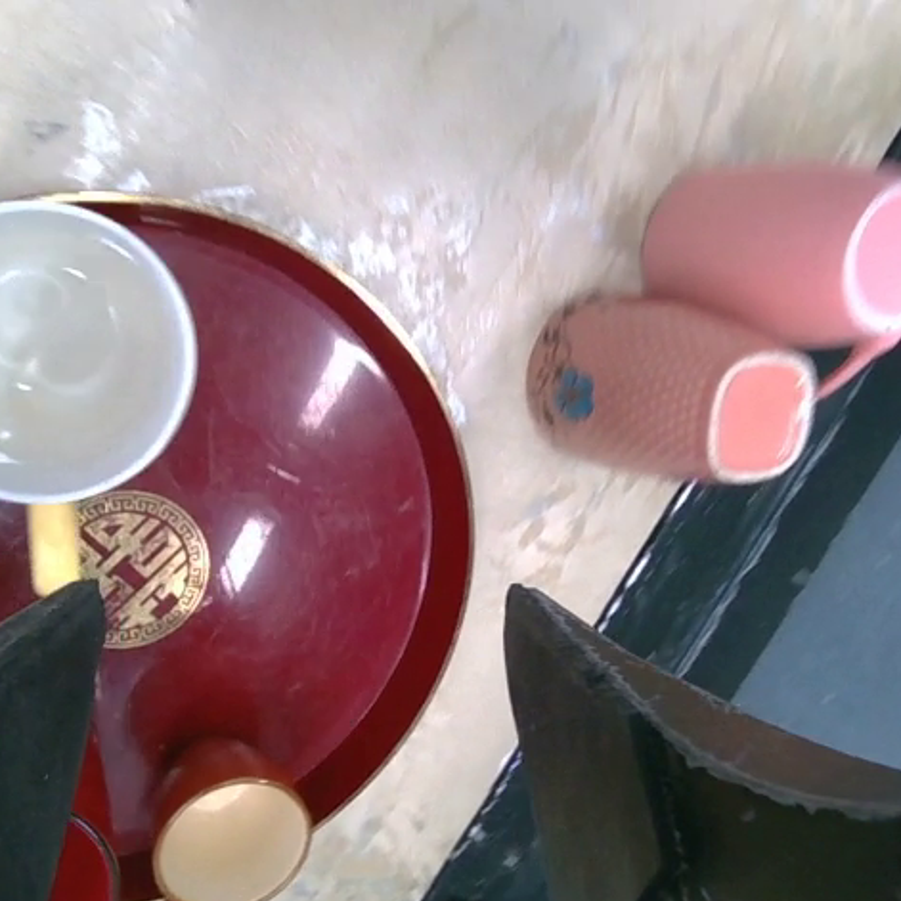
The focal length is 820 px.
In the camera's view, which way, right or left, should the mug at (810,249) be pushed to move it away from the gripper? right
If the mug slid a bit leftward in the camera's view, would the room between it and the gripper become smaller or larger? smaller
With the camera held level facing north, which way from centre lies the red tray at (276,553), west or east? west
